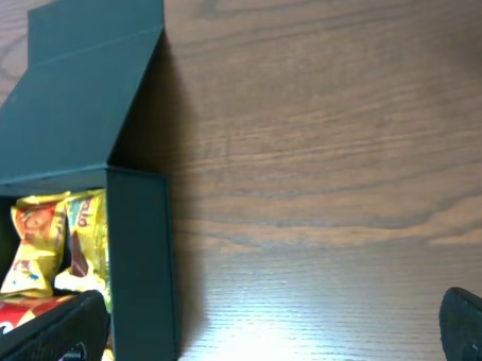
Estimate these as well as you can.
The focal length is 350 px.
Would someone who claims the yellow Apollo packet at (39, 211) lies right of the image centre be mistaken?
yes

After spinning the image a half circle, would the small red can at (1, 313) lie left or right of centre?
right

To slide the small red can at (1, 313) away from the centre of the photo, which side of it should I push, left or right?
right

If the photo were flipped upside down, which of the small red can at (1, 313) or the yellow Apollo packet at (39, 211) would end up nearer the top edge?
the small red can

